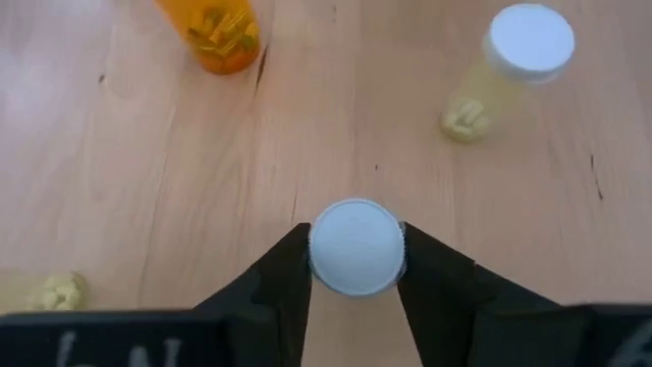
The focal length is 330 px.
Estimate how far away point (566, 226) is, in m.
0.148
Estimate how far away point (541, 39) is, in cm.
10.3
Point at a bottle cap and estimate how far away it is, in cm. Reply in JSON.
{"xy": [356, 247], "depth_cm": 8.8}
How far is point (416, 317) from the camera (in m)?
0.086
